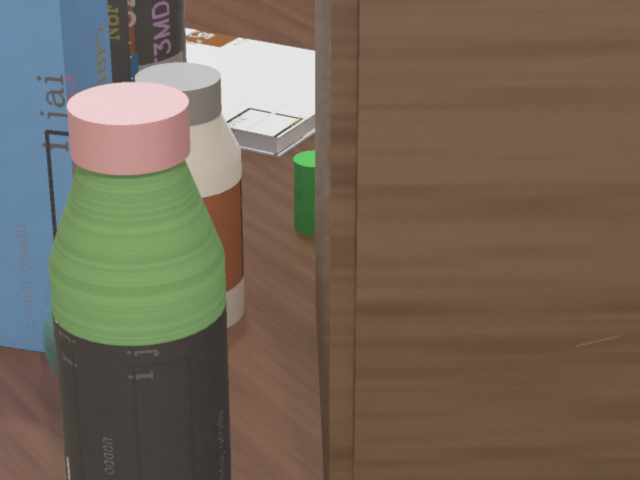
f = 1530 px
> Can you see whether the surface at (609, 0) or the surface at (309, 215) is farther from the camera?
the surface at (309, 215)
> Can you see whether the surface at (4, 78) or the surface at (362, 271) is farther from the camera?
the surface at (4, 78)
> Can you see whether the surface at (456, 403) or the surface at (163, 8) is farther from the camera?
the surface at (163, 8)
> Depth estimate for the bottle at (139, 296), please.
about 377mm
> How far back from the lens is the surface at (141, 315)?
about 380mm
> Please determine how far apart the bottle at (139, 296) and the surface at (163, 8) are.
about 275mm
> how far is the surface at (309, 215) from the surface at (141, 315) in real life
about 253mm
